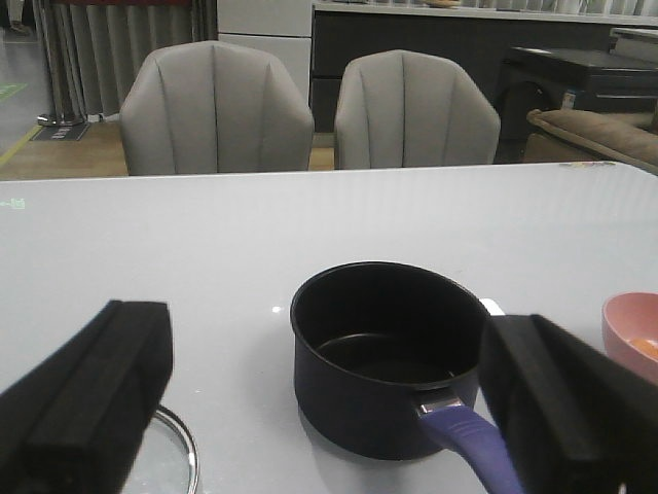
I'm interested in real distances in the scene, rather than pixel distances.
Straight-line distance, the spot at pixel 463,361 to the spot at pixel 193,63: 1103 mm.
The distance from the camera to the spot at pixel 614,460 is 71 mm.
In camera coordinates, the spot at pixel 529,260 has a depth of 690 mm.
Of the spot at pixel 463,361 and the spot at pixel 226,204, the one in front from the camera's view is the spot at pixel 463,361.
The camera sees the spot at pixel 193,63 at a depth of 1293 mm.
